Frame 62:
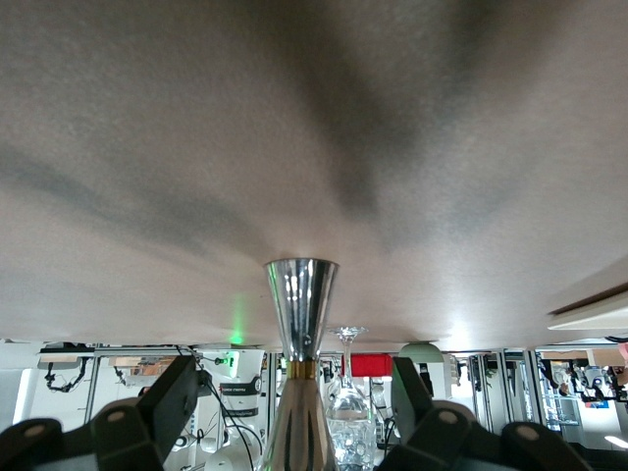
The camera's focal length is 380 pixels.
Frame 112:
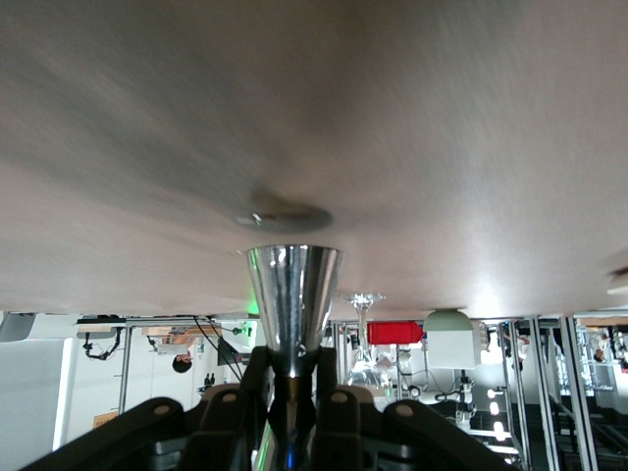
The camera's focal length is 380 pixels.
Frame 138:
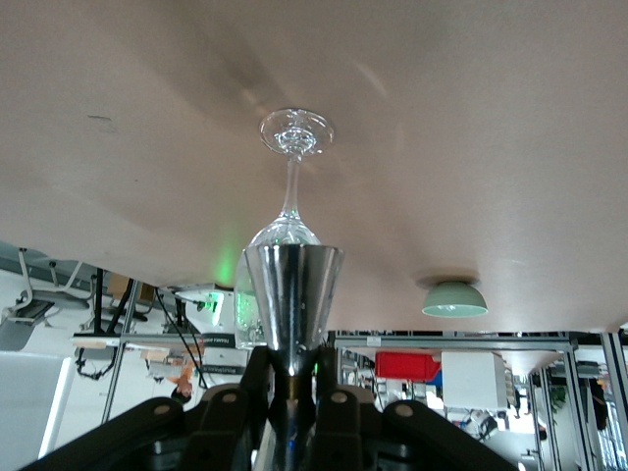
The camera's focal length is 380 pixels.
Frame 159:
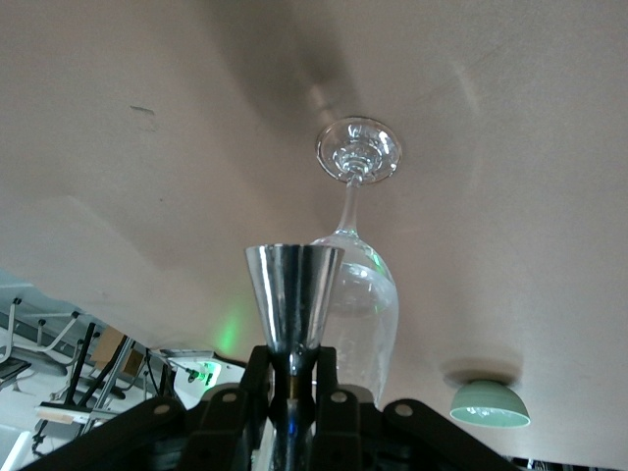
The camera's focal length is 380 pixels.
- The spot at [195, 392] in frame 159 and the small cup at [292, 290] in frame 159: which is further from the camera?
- The spot at [195, 392] in frame 159
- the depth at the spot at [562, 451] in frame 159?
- 1.029 m
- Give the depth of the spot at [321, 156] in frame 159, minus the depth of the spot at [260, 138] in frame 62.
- 0.234 m
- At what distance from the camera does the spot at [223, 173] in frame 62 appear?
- 0.101 m
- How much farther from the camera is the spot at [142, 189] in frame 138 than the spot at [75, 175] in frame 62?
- 0.382 m
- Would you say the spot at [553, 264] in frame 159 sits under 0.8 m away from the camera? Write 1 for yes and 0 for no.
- 1
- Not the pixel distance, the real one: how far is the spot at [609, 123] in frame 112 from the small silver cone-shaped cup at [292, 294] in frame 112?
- 0.102 m
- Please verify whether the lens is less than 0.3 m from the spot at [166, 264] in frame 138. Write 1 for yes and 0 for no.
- 0
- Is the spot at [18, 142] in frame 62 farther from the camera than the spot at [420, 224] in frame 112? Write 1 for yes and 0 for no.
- 0
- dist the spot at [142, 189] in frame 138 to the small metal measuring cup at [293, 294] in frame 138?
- 0.414 m
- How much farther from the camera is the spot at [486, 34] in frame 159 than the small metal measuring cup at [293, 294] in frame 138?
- 0.084 m
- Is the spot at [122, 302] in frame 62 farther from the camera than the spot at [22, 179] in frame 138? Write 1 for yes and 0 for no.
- 0
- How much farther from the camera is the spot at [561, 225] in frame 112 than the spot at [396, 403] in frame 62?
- 0.029 m
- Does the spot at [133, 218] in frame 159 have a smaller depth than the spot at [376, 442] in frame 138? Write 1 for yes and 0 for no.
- 0
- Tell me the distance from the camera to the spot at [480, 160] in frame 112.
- 0.103 m
